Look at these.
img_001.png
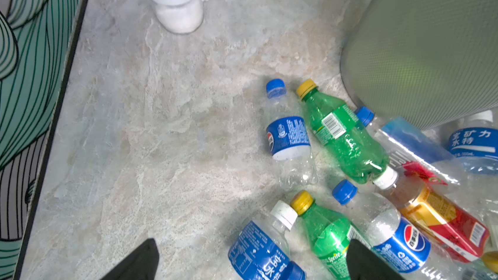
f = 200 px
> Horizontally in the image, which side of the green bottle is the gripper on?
Left
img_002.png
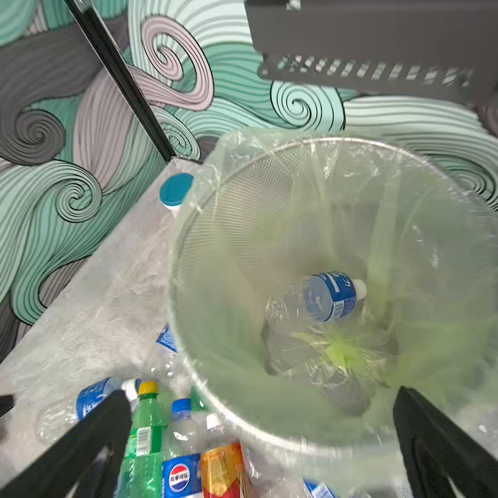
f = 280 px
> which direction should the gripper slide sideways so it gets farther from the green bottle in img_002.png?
Right
